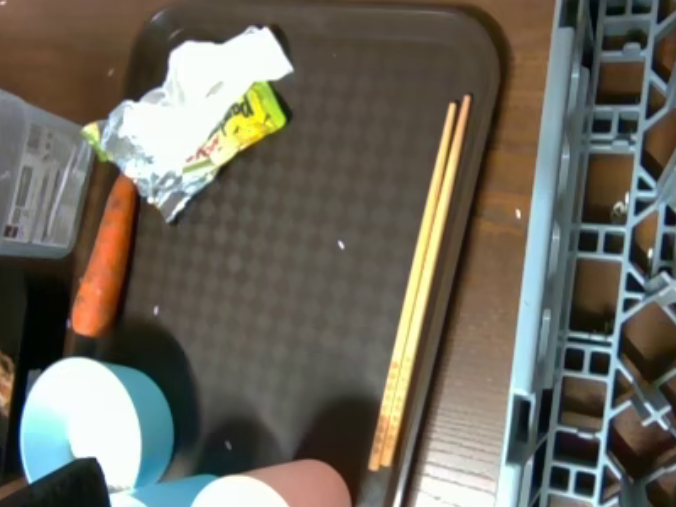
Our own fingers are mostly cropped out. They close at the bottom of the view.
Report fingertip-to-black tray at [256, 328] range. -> 32 cm in a straight line.
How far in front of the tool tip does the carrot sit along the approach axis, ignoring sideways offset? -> Roughly 32 cm ahead of the tips.
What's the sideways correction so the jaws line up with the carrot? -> Roughly 23 cm to the left.
